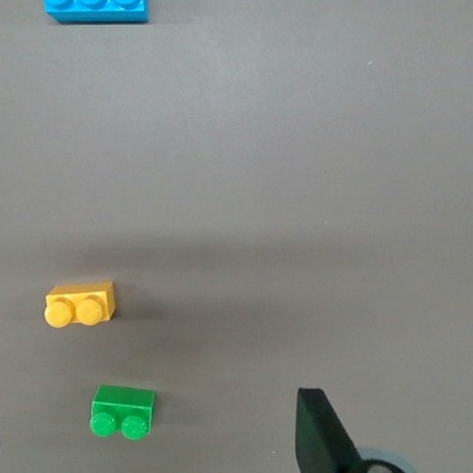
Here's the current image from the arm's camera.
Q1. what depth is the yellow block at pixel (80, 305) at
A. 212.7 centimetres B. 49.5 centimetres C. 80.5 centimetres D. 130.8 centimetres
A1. B

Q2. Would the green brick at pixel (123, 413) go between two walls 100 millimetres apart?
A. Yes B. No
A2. A

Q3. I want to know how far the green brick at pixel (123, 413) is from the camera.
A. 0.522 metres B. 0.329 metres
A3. A

